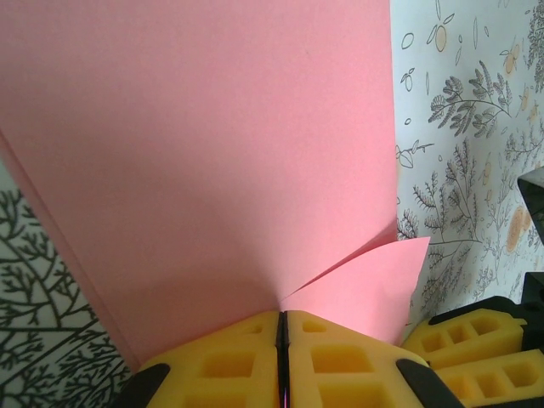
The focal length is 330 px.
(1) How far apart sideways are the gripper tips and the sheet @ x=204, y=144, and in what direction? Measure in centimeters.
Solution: left: 1.6
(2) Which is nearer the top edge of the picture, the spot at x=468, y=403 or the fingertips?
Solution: the fingertips
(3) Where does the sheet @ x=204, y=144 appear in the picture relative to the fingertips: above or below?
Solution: above
